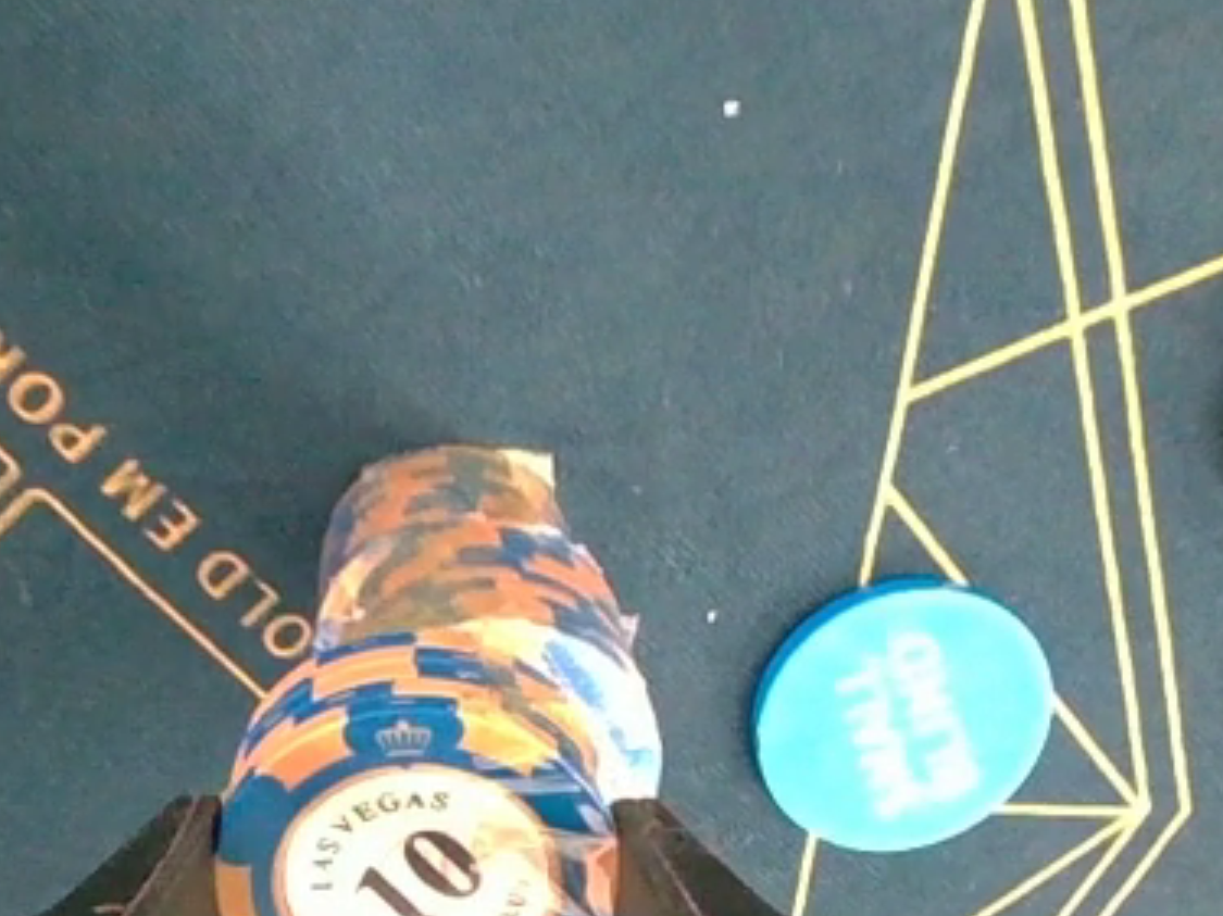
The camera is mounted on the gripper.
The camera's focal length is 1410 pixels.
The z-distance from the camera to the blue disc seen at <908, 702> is 234 millimetres.
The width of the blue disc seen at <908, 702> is 50 millimetres.
